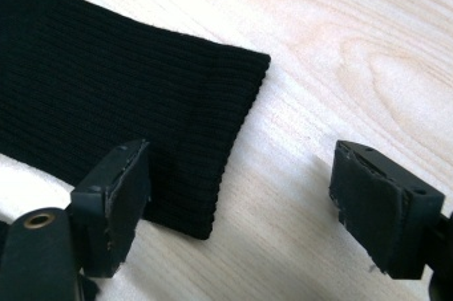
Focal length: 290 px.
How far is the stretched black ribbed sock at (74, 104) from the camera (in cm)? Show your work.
Physical span ≈ 7.4 cm
Endpoints: (51, 173), (107, 11)
Span in pixels = √((107 - 51)² + (173 - 11)²) = 171 px
Depth = focal length · physical span / span in pixels = 290 · 7.4 / 171 = 12.5 cm
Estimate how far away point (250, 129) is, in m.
0.114
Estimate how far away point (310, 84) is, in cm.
11.9
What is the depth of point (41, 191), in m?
0.109
